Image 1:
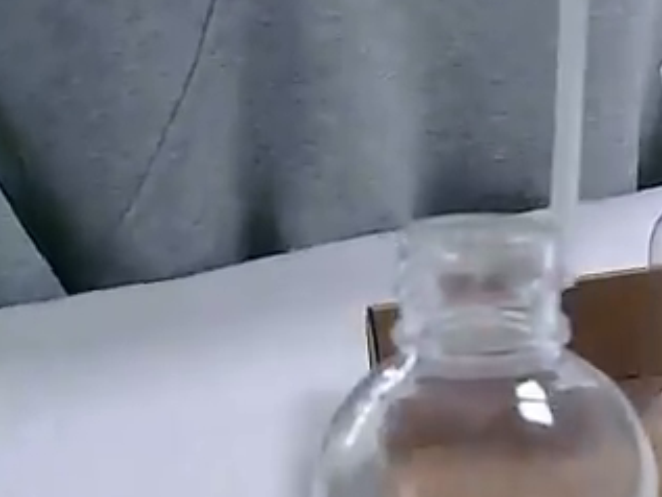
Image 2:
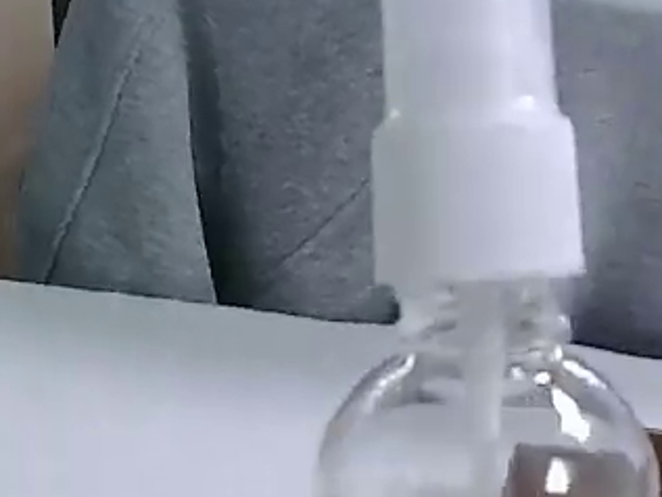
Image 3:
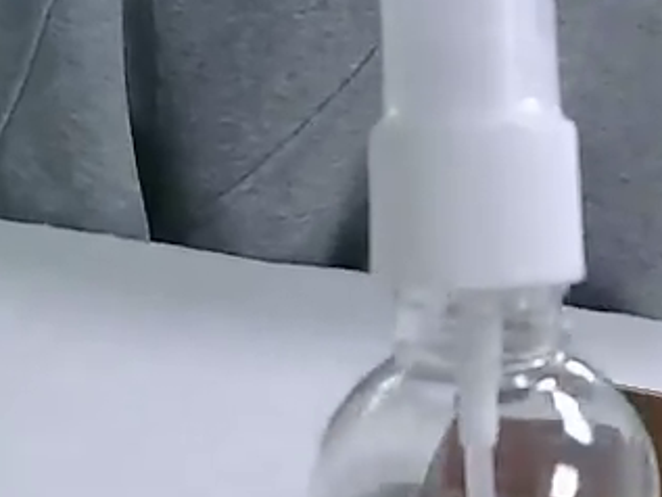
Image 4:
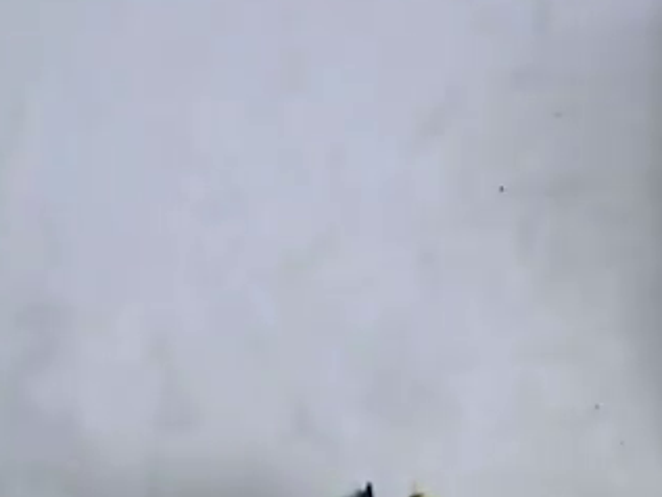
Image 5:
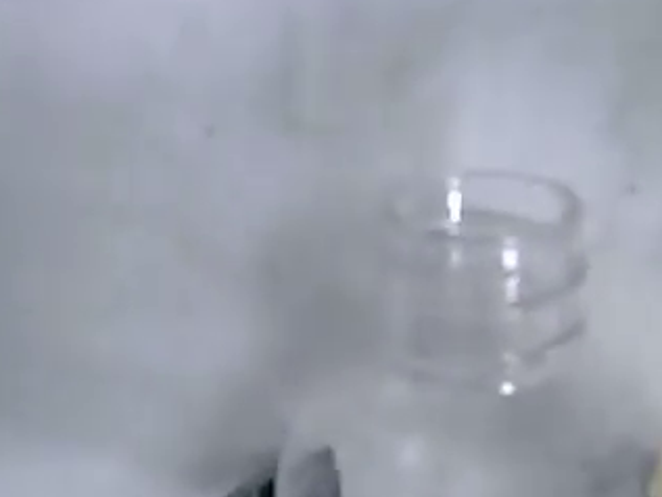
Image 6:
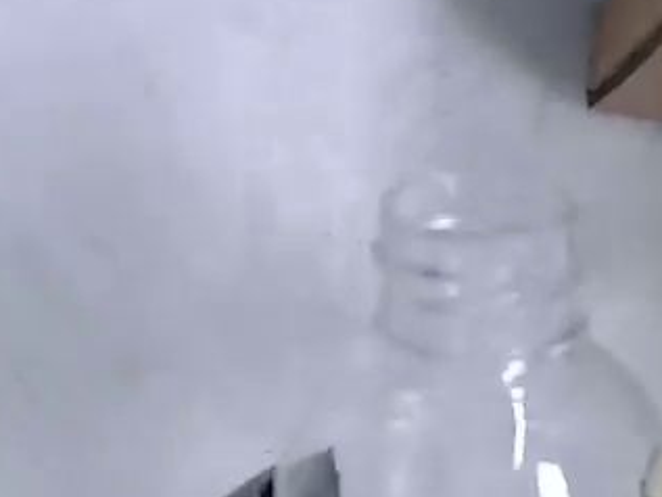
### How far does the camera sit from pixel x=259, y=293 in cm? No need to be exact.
Maybe 17 cm.

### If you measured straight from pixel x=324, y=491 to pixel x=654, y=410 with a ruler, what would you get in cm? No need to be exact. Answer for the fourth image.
Estimated: 7 cm.

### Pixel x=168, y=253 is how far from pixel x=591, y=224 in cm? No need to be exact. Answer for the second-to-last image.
My estimate is 5 cm.

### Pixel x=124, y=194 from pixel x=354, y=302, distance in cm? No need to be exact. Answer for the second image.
Around 10 cm, point to point.

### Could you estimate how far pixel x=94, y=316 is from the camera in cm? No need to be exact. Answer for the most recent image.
Its depth is about 17 cm.

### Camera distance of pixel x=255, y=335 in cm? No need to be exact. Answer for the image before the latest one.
That's 12 cm.

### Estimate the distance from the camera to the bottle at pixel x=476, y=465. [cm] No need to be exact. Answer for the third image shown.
It's roughly 9 cm from the lens.

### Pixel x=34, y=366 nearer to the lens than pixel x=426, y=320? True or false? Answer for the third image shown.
false

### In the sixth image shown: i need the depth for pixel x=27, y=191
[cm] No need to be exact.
Somewhere near 17 cm.

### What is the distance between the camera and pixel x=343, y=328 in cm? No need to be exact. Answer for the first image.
About 36 cm from the camera.

